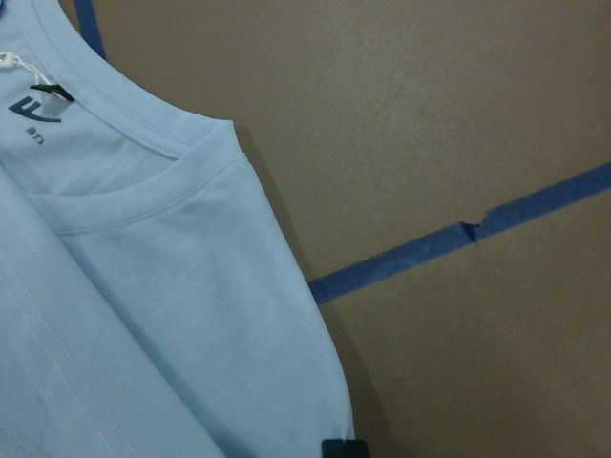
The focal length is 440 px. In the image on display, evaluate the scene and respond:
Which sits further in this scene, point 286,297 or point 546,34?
point 546,34

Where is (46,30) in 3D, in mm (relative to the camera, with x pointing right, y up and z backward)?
(-144, 110, -244)

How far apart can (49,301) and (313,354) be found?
0.372 ft

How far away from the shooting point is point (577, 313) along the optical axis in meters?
0.162

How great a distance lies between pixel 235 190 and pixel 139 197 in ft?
0.150

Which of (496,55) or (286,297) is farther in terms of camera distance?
(496,55)

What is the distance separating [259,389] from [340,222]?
2.92 inches

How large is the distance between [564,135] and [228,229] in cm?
14.7

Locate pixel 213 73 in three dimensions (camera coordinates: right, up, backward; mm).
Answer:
(-46, 77, -220)

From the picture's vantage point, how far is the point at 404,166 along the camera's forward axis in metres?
0.190

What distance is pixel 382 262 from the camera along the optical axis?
0.179 m

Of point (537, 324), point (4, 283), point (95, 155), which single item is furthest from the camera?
point (95, 155)

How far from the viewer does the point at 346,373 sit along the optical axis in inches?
6.61

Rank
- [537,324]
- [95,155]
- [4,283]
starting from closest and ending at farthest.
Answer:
[537,324] < [4,283] < [95,155]

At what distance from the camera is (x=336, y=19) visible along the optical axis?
21.9 centimetres

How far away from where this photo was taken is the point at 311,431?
0.527ft

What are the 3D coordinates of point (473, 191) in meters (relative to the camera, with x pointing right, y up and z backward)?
(0.069, 0.015, -0.182)

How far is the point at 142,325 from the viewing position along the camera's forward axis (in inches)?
7.21

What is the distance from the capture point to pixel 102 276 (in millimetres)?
192

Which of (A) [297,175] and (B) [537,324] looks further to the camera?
(A) [297,175]

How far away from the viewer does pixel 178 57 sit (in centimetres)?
22.6

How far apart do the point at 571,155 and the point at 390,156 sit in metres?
0.073

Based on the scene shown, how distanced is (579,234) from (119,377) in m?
0.187
